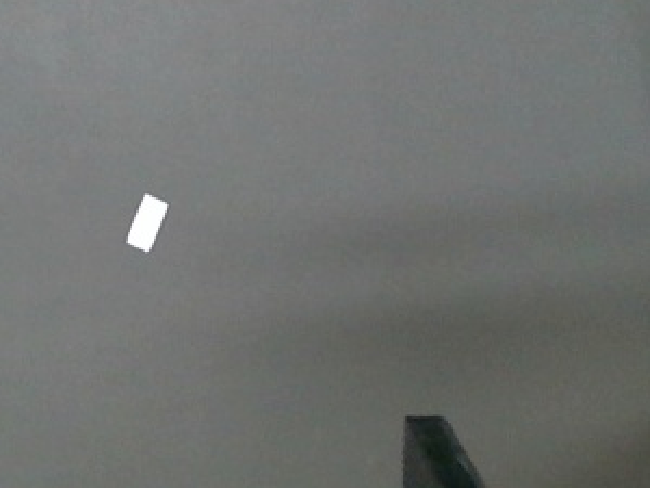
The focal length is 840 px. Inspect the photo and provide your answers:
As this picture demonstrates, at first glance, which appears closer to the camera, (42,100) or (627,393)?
(42,100)

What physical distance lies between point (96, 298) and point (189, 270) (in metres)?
0.07

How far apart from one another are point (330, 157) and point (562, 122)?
0.15 metres

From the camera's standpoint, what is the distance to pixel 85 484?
23.66 inches

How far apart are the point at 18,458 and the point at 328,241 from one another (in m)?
0.27

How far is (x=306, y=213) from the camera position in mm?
568

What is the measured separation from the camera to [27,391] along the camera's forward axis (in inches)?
22.85

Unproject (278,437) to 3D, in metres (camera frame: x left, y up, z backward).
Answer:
(0.035, -0.133, -0.605)

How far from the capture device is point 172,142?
54.9 cm

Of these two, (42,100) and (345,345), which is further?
(345,345)

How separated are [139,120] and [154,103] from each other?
1.5cm

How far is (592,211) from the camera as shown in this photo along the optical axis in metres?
0.59

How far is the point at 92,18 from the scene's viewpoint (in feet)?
1.73

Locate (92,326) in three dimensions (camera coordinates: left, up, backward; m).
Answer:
(0.161, -0.057, -0.573)

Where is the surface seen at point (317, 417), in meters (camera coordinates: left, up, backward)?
(0.007, -0.119, -0.605)

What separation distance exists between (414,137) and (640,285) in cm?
18.3

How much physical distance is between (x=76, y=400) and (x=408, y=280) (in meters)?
0.24

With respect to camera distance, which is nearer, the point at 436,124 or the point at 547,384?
the point at 436,124

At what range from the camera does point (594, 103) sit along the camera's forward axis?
57.0cm

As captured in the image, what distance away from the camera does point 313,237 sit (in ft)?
1.88

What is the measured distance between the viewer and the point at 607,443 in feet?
2.06
